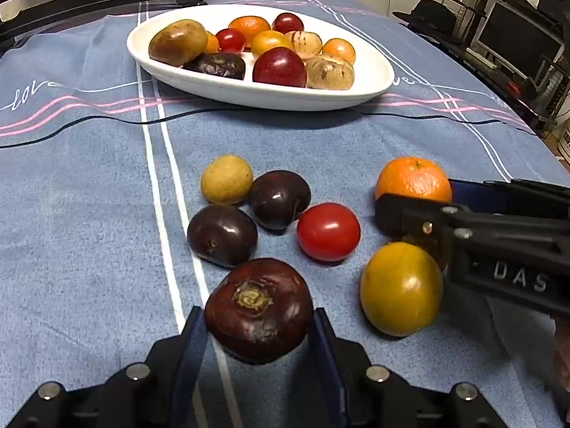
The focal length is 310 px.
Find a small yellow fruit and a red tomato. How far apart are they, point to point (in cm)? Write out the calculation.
Small yellow fruit: pixel (227, 180), depth ≈ 15.1 cm
Red tomato: pixel (328, 232), depth ≈ 13.6 cm
Difference across the image ≈ 5.4 cm
Depth difference = 15.1 − 13.6 = 1.5 cm
Total distance = √(difference across the image² + depth difference²) = √(5.4² + 1.5²) = 5.6 cm
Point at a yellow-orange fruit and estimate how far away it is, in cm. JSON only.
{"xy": [402, 289], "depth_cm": 10.8}
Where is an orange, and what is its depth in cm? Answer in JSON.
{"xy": [414, 177], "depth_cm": 14.6}
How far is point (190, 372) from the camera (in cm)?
9.1
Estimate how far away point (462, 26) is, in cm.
99.9
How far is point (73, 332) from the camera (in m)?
0.112
